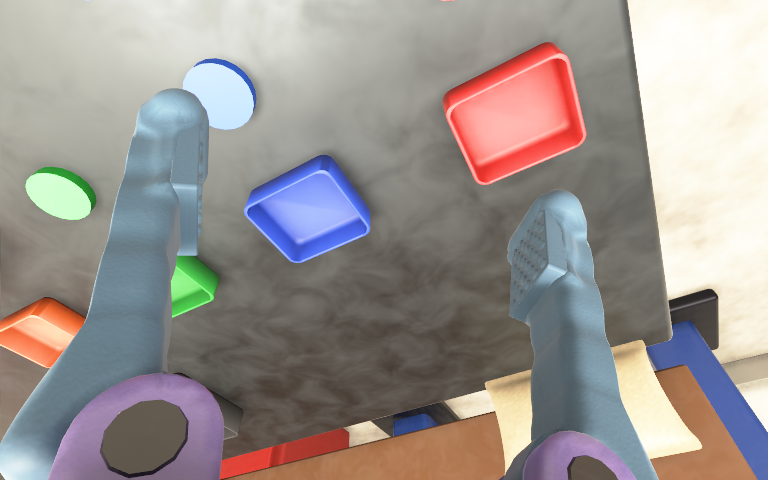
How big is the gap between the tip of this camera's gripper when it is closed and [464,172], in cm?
25.8

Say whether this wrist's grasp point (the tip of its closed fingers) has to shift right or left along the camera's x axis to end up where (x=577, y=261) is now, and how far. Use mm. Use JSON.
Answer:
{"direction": "right", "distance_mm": 56}

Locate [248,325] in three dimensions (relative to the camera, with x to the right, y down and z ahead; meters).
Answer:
(-0.169, 0.107, 0.523)

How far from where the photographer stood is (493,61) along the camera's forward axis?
31.3 centimetres

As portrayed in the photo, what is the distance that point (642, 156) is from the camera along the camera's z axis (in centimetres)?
37.0

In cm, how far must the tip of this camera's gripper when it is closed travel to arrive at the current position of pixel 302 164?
24.2

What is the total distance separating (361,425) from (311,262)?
2.39 m

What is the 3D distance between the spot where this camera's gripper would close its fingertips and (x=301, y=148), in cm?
24.2

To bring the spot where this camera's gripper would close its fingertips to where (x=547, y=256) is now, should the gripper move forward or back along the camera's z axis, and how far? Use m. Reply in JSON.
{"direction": "back", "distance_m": 0.024}

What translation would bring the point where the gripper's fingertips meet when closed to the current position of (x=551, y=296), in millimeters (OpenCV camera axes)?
(46, 34, -27)

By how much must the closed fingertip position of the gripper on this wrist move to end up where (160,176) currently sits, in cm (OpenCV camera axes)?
(-4.6, 0.5, -4.4)

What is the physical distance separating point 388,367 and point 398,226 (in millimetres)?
261

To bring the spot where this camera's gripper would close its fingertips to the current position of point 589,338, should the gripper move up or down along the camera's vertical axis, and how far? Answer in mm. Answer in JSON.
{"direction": "down", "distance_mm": 41}

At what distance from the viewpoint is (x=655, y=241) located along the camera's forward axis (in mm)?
439

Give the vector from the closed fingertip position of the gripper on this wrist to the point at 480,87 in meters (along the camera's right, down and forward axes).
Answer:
(0.072, -0.090, 0.166)

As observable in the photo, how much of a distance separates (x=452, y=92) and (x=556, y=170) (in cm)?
13.0

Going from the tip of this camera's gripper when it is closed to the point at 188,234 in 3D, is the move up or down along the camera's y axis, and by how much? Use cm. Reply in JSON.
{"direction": "down", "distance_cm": 1.8}

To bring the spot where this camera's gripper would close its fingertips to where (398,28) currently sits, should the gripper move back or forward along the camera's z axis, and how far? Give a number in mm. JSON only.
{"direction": "forward", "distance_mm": 162}

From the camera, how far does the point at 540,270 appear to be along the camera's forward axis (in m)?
0.11

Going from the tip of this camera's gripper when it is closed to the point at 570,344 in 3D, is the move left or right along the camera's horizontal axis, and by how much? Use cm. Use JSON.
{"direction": "right", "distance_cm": 4.3}
